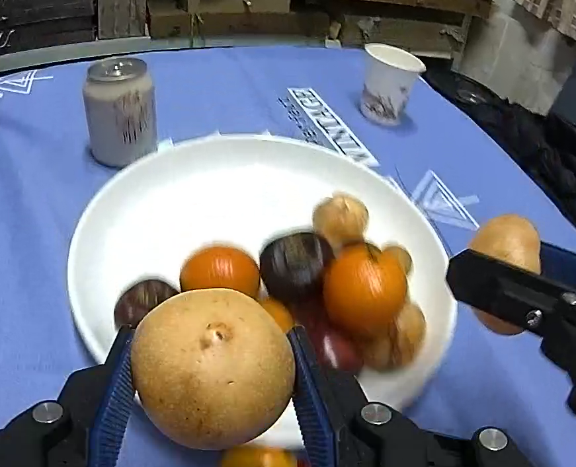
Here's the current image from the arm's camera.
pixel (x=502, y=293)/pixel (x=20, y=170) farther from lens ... pixel (x=20, y=170)
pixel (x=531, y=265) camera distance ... 13 cm
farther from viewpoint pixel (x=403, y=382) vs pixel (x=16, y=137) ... pixel (x=16, y=137)
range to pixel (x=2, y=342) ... 21 cm
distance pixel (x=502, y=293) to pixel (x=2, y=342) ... 27 cm
